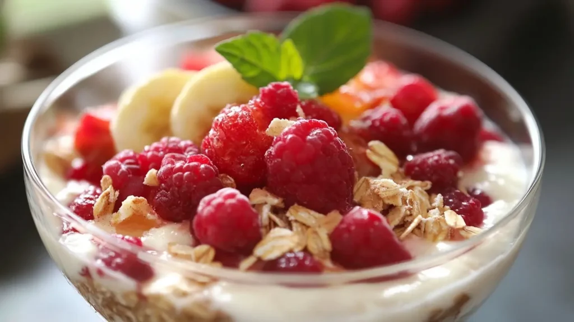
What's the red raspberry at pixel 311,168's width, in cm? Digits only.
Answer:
2.2
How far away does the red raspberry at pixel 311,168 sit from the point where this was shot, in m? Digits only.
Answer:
0.202
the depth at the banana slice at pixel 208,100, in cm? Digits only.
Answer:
23.4
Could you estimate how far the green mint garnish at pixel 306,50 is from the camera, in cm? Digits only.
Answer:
26.0
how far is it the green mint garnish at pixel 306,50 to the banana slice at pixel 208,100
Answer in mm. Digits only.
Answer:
39
